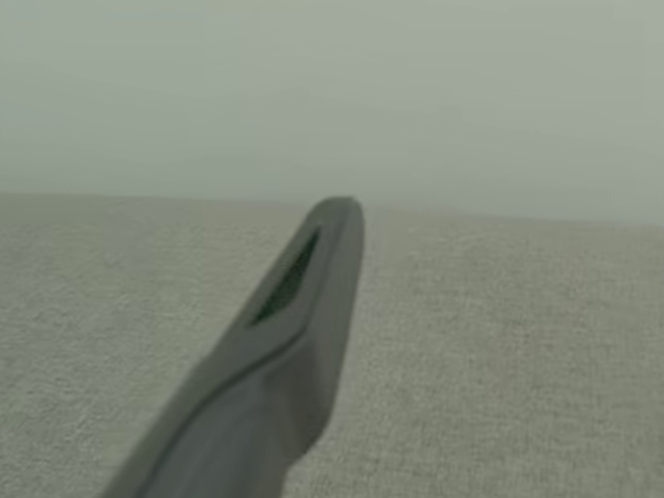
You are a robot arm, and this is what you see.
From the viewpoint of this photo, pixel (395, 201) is 27.7 inches away.
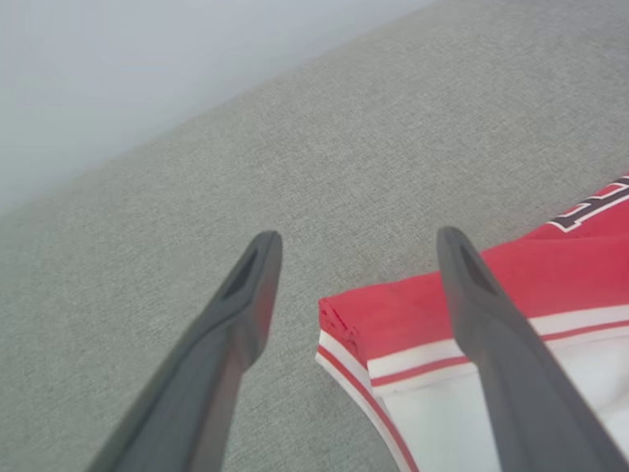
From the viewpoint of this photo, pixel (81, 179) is 15.8 inches away.
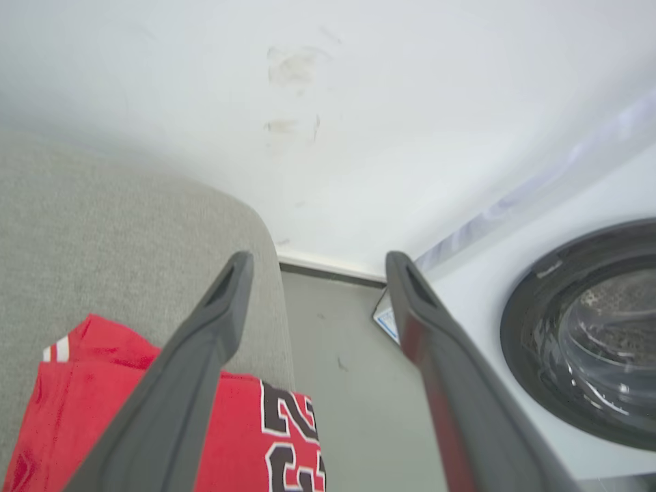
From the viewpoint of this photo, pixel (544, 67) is 19.3 inches away.
